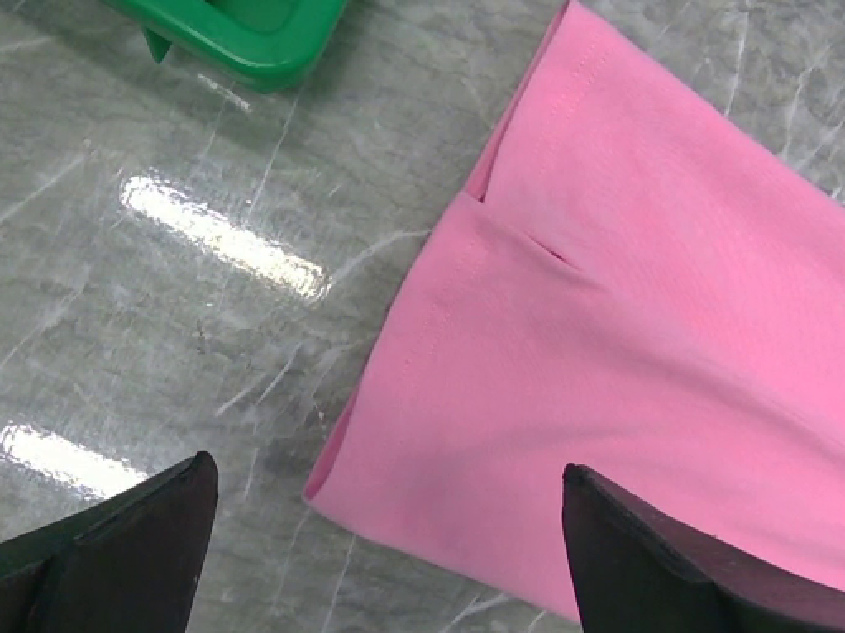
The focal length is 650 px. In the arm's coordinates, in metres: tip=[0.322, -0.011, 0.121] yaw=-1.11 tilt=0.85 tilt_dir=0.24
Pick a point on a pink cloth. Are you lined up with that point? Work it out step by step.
Pink cloth: at (637, 303)
Where the gripper would land if lowered vertically: (332, 430)
Offset right in the image ≈ 0.131 m
Offset up in the image ≈ 0.053 m
Image right, in the arm's axes = (cos(yaw), sin(yaw)) = (cos(-1.11), sin(-1.11)) = (0.445, -0.896)
Image up, in the arm's axes = (-sin(yaw), cos(yaw)) = (0.896, 0.445)
Move = offset right · image right + offset up · image up = 0.131 · (0.445, -0.896) + 0.053 · (0.896, 0.445) = (0.106, -0.094) m
Goal = tip + move = (0.322, -0.011) + (0.106, -0.094) = (0.428, -0.105) m
Length of the move = √(0.106² + (-0.094)²) = 0.142 m
Lined up (within 0.02 m)? 0.142 ≥ 0.02, so no
